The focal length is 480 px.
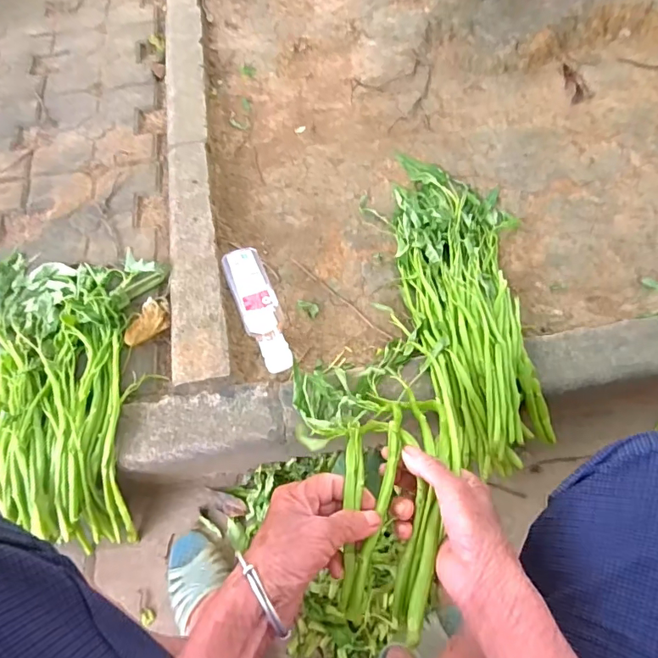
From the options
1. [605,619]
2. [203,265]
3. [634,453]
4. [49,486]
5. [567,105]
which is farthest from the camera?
[567,105]

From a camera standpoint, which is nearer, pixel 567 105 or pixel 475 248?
pixel 475 248

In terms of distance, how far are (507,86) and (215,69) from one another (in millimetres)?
635

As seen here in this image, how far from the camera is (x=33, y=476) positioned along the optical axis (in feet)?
2.056

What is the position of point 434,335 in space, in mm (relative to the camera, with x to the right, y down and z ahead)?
(152, 9, 695)

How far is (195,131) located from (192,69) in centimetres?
20.1

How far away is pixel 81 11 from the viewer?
1.227m

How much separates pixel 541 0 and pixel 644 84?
0.290m

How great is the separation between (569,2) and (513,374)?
0.910 m

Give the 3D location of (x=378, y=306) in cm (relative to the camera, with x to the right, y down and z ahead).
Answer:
(8.0, -3.6, 77.4)

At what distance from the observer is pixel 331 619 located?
63.5cm

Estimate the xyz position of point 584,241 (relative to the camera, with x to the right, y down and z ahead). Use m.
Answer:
(0.433, -0.149, 0.817)

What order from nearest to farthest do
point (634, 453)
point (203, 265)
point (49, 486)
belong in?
point (634, 453)
point (49, 486)
point (203, 265)

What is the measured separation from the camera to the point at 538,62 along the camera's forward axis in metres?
1.046

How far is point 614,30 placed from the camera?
1092mm

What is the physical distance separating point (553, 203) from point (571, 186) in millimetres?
60

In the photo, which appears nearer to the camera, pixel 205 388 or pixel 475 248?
pixel 205 388

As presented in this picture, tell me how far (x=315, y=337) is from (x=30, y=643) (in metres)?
0.533

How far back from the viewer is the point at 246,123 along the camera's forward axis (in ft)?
3.331

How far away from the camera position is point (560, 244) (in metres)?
0.817

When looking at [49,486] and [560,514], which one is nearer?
[560,514]

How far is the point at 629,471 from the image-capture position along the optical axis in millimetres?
365

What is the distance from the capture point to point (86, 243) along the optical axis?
851 mm
